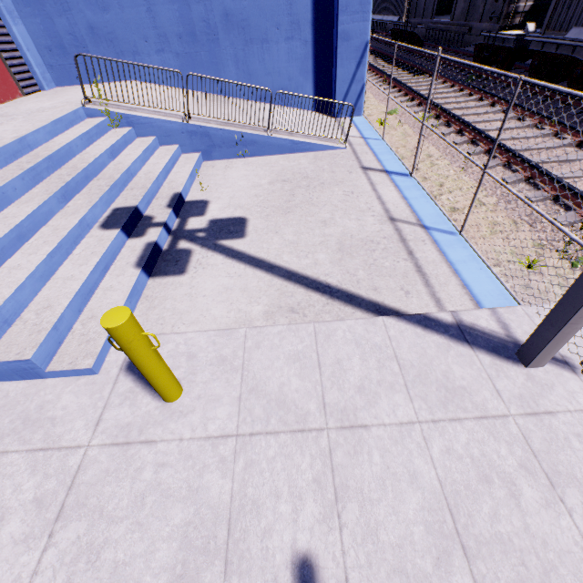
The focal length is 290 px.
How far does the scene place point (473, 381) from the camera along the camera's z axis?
285cm

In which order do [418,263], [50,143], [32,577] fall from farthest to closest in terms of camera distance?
[50,143]
[418,263]
[32,577]

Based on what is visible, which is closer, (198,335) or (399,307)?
(198,335)

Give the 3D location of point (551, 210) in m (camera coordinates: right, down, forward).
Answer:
(4.45, -1.38, 4.99)

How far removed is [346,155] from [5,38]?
32.7 feet

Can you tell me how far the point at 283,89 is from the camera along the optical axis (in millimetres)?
9805

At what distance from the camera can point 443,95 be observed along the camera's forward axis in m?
11.1

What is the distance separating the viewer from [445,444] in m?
2.47

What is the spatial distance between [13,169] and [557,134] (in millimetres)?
11675

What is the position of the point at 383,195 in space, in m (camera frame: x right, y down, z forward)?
(1.86, -1.94, 5.88)

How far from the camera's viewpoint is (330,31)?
29.0 ft

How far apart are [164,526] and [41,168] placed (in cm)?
592

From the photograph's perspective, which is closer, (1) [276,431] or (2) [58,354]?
(1) [276,431]

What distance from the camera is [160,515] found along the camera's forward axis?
7.40 ft

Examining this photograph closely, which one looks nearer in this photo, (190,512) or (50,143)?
(190,512)

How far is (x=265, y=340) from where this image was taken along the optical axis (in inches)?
133

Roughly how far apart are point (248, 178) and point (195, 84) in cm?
538

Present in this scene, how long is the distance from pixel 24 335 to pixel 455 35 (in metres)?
20.3

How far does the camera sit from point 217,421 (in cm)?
274

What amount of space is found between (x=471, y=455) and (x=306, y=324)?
195 centimetres

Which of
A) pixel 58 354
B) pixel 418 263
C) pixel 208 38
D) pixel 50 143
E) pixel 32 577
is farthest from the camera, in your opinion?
pixel 208 38

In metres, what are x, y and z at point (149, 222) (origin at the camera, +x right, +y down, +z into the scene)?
(-2.56, -1.24, 5.26)

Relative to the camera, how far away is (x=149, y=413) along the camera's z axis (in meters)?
2.85
